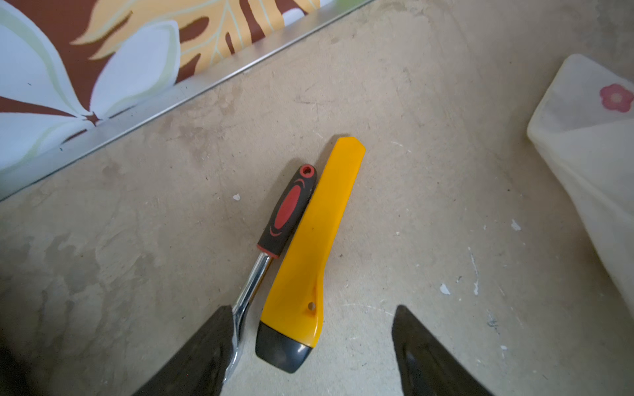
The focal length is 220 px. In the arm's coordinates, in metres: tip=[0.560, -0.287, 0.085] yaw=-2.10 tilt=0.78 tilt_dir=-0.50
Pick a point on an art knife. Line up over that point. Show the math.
Art knife: at (308, 246)
Going straight down, the gripper lands at: (316, 303)
Gap right in the image: about -0.005 m
Gap up in the image: about 0.033 m
Image right, in the arm's axes = (cos(yaw), sin(yaw)) = (cos(-2.10), sin(-2.10)) = (-0.505, -0.863)
Image up, in the arm's axes = (-sin(yaw), cos(yaw)) = (0.863, -0.505)
Move = gap right * image right + gap up * image up = -0.005 * (-0.505, -0.863) + 0.033 * (0.863, -0.505) = (0.031, -0.012) m
Target = tip + move = (0.560, -0.287) + (0.031, -0.012) = (0.591, -0.299) m
Distance to move = sqrt(0.031^2 + (-0.012)^2) = 0.033 m
Already lined up (within 0.02 m)? 0.033 >= 0.02, so no
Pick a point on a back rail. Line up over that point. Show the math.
Back rail: at (204, 86)
Going straight down, the gripper lands at: (316, 303)
Gap right in the image: about -0.105 m
Gap up in the image: about 0.172 m
Image right, in the arm's axes = (cos(yaw), sin(yaw)) = (cos(-2.10), sin(-2.10)) = (-0.505, -0.863)
Image up, in the arm's axes = (-sin(yaw), cos(yaw)) = (0.863, -0.505)
Move = gap right * image right + gap up * image up = -0.105 * (-0.505, -0.863) + 0.172 * (0.863, -0.505) = (0.201, 0.004) m
Target = tip + move = (0.560, -0.287) + (0.201, 0.004) = (0.761, -0.283) m
Distance to move = sqrt(0.201^2 + 0.004^2) = 0.201 m
Already lined up (within 0.02 m)? 0.201 >= 0.02, so no
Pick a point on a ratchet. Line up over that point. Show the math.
Ratchet: at (288, 208)
Going straight down, the gripper lands at: (316, 303)
Gap right in the image: about -0.019 m
Gap up in the image: about 0.057 m
Image right, in the arm's axes = (cos(yaw), sin(yaw)) = (cos(-2.10), sin(-2.10)) = (-0.505, -0.863)
Image up, in the arm's axes = (-sin(yaw), cos(yaw)) = (0.863, -0.505)
Move = gap right * image right + gap up * image up = -0.019 * (-0.505, -0.863) + 0.057 * (0.863, -0.505) = (0.059, -0.012) m
Target = tip + move = (0.560, -0.287) + (0.059, -0.012) = (0.619, -0.299) m
Distance to move = sqrt(0.059^2 + (-0.012)^2) = 0.060 m
Already lined up (within 0.02 m)? 0.060 >= 0.02, so no
